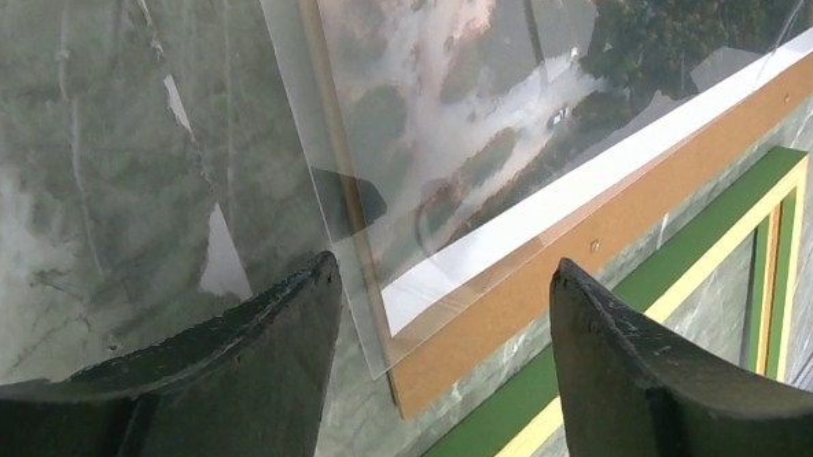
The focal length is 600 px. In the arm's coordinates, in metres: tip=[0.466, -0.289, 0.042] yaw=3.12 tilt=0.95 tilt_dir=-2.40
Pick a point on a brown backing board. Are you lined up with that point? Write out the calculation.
Brown backing board: at (618, 217)
Going straight down, the gripper lands at: (389, 242)
Error right in the image ≈ 0.115 m
Error up in the image ≈ -0.020 m (measured parallel to the ground, though from here the point appears above the landing spot)
Image right, in the arm's axes = (cos(yaw), sin(yaw)) = (cos(3.12), sin(3.12)) = (-1.000, 0.022)
Image up, in the arm's axes = (-sin(yaw), cos(yaw)) = (-0.022, -1.000)
Move = error right * image right + error up * image up = 0.115 * (-1.000, 0.022) + (-0.020) * (-0.022, -1.000) = (-0.115, 0.023) m
Target = tip + move = (0.466, -0.289) + (-0.115, 0.023) = (0.351, -0.266) m
Distance to move = sqrt((-0.115)^2 + 0.023^2) = 0.117 m
Lined up (within 0.02 m)? 0.117 >= 0.02, so no
